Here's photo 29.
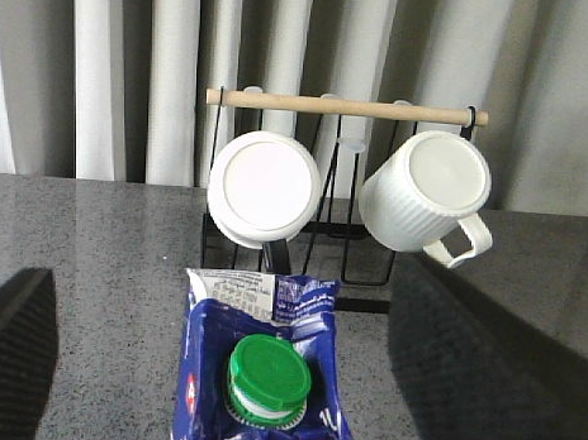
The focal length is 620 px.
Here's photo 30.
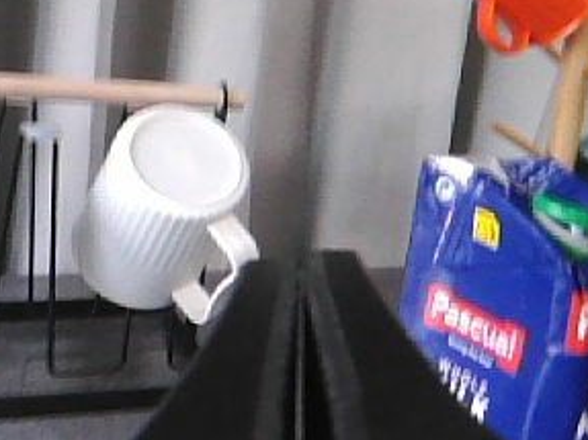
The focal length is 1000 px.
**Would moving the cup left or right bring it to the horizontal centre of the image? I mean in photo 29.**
left

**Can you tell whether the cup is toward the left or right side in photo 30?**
left

